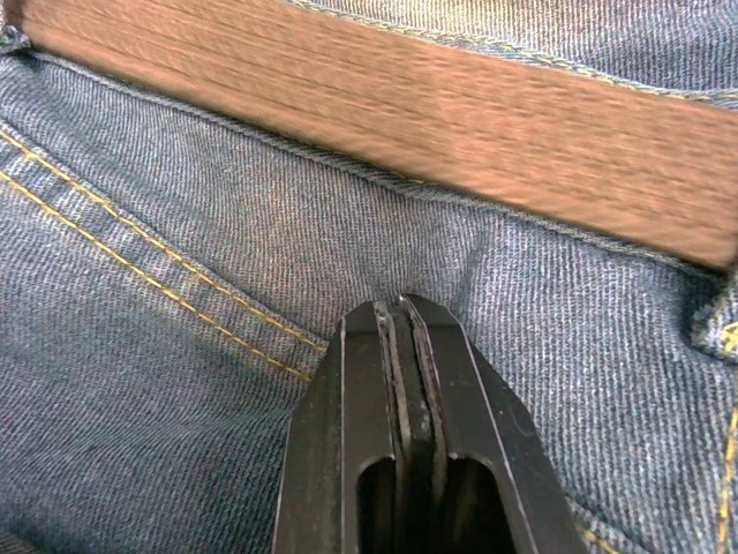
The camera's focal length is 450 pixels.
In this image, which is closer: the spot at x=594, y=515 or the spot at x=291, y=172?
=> the spot at x=594, y=515
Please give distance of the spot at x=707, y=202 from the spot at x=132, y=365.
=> about 0.117 m
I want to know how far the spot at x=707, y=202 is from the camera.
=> about 0.084 m
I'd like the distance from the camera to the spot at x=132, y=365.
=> about 0.093 m
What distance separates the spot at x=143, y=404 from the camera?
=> about 0.091 m
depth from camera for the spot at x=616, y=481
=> about 0.075 m
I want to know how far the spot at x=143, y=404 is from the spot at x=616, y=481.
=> about 0.088 m
